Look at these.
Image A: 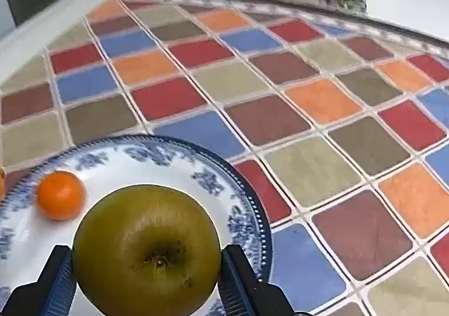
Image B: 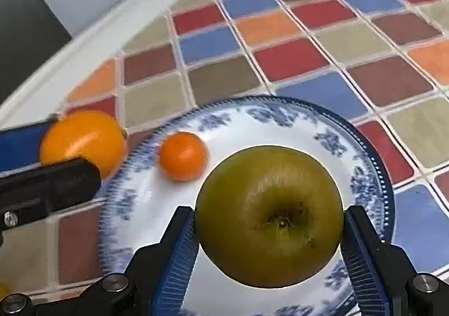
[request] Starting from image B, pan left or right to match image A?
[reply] right
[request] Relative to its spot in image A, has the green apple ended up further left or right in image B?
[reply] right
